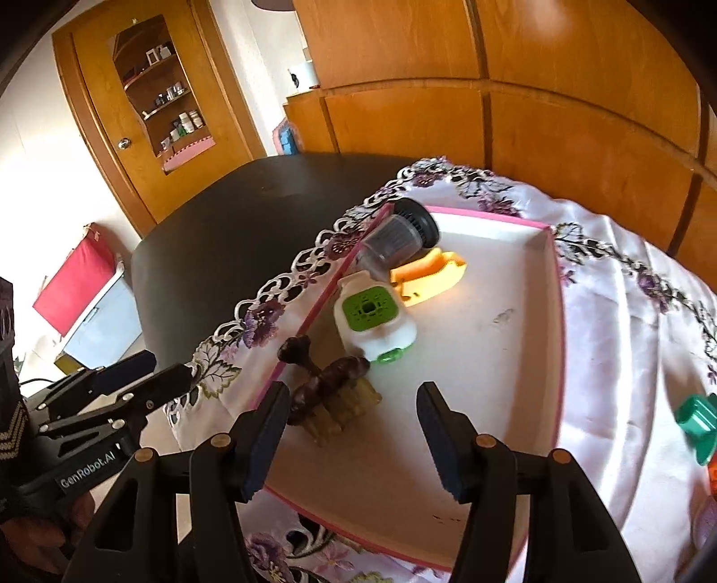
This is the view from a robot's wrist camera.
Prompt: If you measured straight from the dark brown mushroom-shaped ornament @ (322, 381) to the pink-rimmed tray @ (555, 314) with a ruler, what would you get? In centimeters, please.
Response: Looks like 17.8 centimeters.

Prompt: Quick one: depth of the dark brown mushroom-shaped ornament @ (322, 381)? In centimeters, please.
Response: Looks like 14.5 centimeters.

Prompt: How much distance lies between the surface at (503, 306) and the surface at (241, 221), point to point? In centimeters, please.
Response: About 44.2 centimeters.

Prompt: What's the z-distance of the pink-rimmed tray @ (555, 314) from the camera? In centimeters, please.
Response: Its depth is about 17.1 centimeters.

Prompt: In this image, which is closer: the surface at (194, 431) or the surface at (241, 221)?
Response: I'd say the surface at (194, 431).

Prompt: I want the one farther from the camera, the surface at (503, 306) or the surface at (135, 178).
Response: The surface at (135, 178) is more distant.

